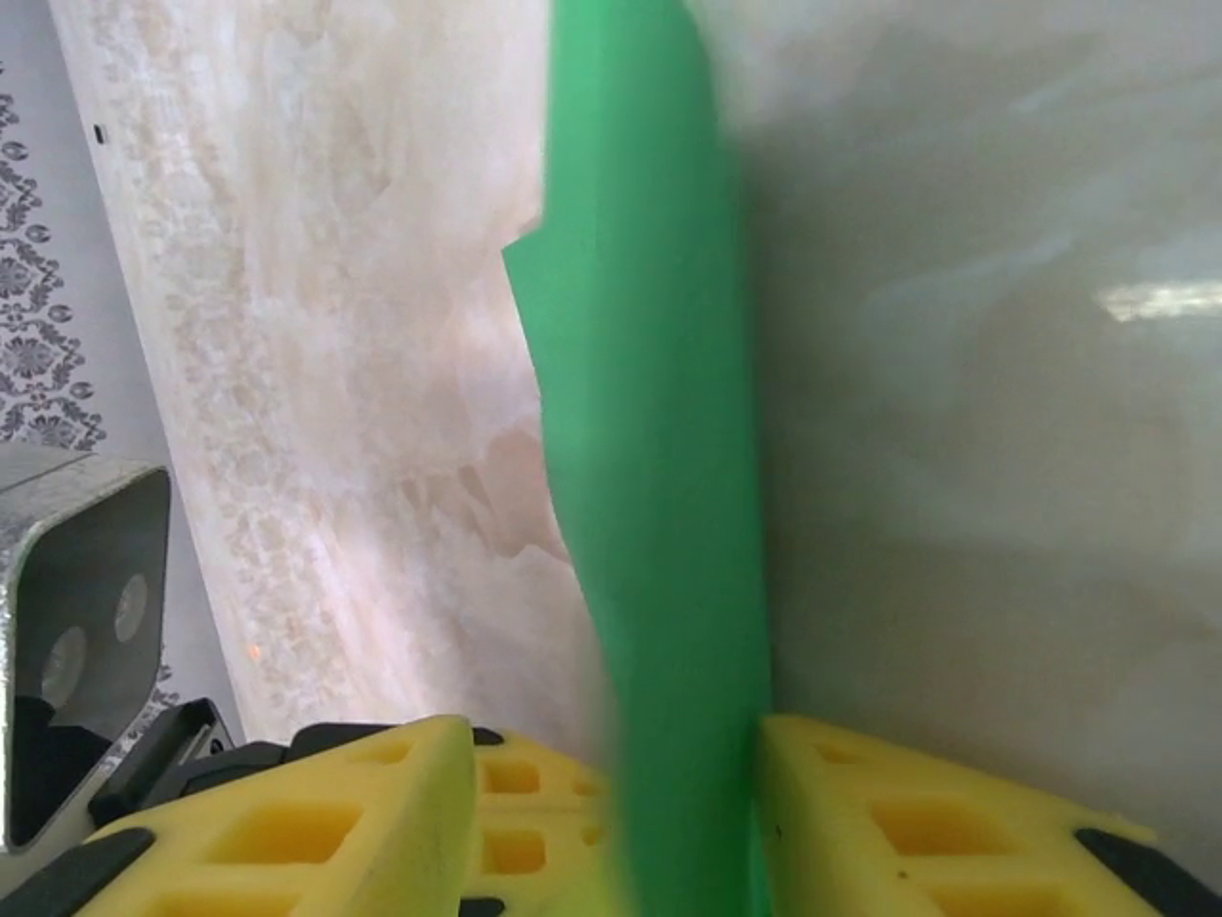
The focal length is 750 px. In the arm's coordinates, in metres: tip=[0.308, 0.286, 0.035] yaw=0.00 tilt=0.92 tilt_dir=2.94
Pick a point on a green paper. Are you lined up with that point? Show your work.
Green paper: at (669, 224)
Spot straight below the gripper: (751, 680)
Offset right in the picture ~ -0.002 m
Offset up in the picture ~ 0.062 m
Picture right, in the arm's axes = (cos(yaw), sin(yaw)) = (cos(0.00), sin(0.00)) = (1.000, 0.000)
Picture up, in the arm's axes = (-sin(yaw), cos(yaw)) = (0.000, 1.000)
Move = offset right * picture right + offset up * picture up = -0.002 * (1.000, 0.000) + 0.062 * (0.000, 1.000) = (-0.002, 0.062) m
Target = tip + move = (0.308, 0.286) + (-0.002, 0.062) = (0.306, 0.348) m
Length of the move = sqrt((-0.002)**2 + 0.062**2) = 0.062 m
Lined up (within 0.02 m)? 0.062 >= 0.02, so no
